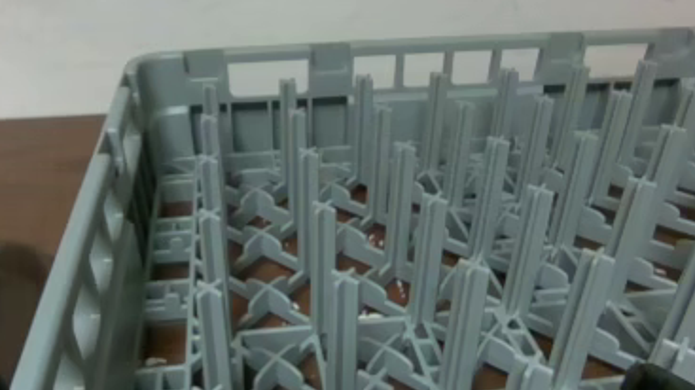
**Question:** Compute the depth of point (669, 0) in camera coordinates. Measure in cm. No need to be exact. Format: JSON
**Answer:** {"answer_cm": 61}

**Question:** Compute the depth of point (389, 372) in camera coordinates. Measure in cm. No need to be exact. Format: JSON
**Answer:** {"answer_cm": 30}

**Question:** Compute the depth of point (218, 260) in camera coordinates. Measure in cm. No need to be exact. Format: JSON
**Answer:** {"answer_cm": 28}

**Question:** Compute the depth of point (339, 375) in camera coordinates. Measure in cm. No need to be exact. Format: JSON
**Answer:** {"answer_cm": 26}

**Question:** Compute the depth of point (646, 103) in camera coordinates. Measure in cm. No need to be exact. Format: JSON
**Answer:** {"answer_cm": 47}

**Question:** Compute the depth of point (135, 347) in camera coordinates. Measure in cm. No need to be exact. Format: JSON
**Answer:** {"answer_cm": 30}

